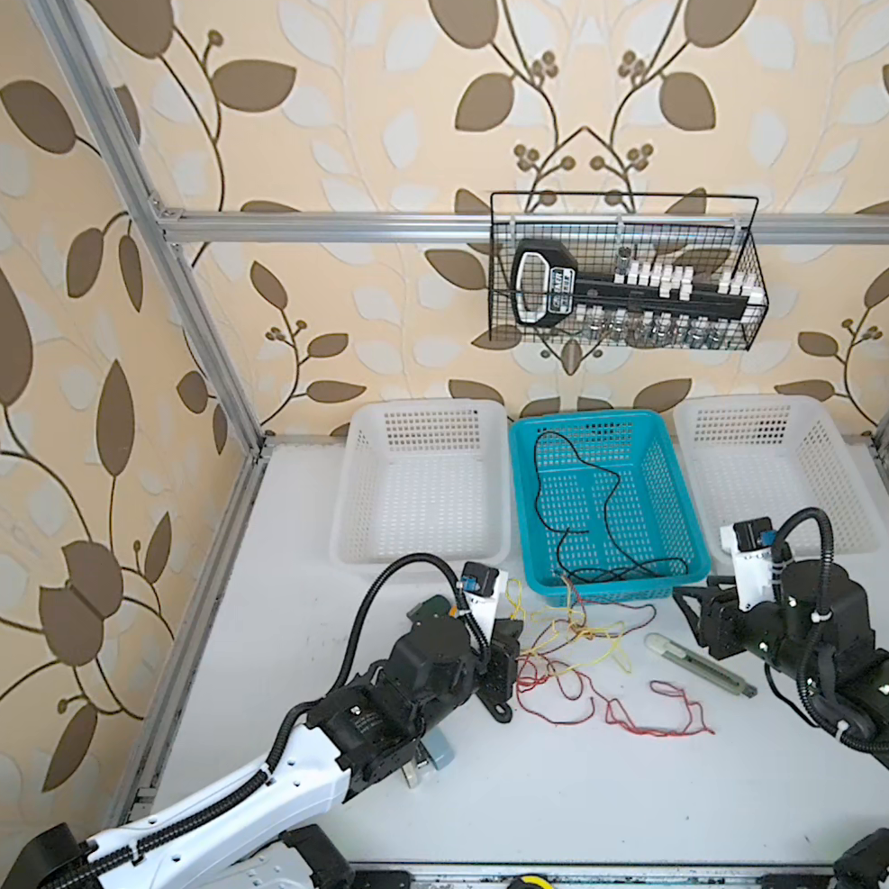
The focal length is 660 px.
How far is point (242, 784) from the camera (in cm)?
50.1
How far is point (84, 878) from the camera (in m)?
0.416
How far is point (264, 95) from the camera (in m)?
0.824
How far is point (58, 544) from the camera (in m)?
0.773
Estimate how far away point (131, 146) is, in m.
0.858
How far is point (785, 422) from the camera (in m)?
1.166
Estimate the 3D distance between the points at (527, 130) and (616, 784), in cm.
84.3
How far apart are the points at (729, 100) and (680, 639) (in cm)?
71.0
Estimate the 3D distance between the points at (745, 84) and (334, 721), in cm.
85.5
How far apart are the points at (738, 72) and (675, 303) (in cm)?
27.8
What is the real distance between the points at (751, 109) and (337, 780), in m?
0.890
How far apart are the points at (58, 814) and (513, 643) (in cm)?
57.3
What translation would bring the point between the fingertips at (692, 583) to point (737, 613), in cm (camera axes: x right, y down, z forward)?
2.2, 2.0, -10.0
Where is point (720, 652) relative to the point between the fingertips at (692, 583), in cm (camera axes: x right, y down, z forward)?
0.7, 6.2, -9.1
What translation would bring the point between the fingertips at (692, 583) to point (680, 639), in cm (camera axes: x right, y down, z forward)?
2.8, 10.2, 18.2
